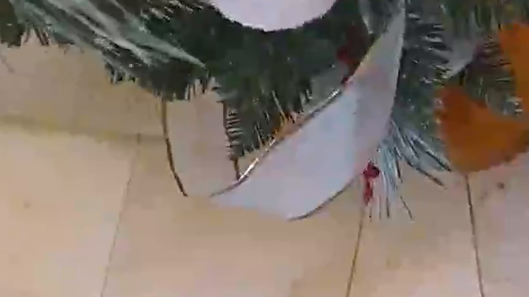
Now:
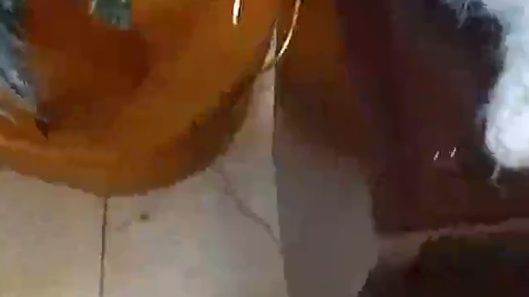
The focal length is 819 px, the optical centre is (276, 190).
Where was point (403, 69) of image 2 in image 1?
out of view
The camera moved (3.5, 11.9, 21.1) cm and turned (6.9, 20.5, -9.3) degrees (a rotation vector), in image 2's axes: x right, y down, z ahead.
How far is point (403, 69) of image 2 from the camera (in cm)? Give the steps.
Same point in image 1: out of view, so can't triangulate
Depth by eye ≈ 21.9 cm
